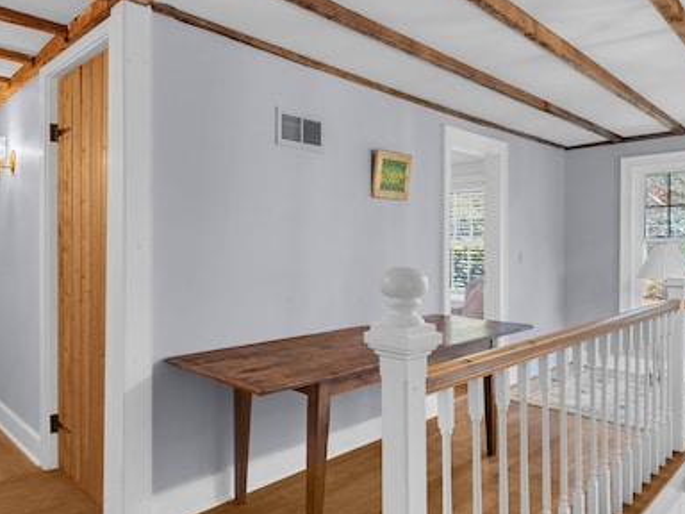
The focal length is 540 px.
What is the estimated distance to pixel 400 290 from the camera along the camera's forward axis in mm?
1273

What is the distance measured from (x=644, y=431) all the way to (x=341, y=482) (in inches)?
60.0

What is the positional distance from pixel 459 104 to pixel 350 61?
3.90 ft

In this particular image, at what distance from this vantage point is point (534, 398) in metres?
4.27

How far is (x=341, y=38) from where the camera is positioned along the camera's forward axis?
8.70 feet

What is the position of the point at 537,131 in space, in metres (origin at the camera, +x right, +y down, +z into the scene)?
(1.73, -1.12, 4.76)

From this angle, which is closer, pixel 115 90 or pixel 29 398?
pixel 115 90

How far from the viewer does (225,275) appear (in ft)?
8.49

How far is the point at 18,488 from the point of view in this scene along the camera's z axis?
2.72 metres

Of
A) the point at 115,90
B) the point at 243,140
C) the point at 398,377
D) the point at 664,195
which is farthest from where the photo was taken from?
the point at 664,195

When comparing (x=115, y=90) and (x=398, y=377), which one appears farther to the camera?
(x=115, y=90)

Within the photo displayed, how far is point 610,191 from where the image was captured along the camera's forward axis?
5220 millimetres

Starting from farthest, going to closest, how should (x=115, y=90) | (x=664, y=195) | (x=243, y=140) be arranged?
(x=664, y=195), (x=243, y=140), (x=115, y=90)

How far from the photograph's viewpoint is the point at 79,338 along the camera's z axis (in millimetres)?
2696

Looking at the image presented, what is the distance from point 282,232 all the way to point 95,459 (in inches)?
55.9

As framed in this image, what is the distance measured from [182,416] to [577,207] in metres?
4.50

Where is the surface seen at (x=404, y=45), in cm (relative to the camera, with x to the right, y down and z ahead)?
(31, -107, 271)

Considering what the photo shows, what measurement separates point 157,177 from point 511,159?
11.1 ft

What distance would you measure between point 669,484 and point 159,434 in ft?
8.22

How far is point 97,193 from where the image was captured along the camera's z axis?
2443 millimetres

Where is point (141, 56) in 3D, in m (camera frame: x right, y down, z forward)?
(-0.83, -0.83, 2.20)

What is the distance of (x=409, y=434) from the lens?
4.32ft

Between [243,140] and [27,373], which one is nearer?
[243,140]
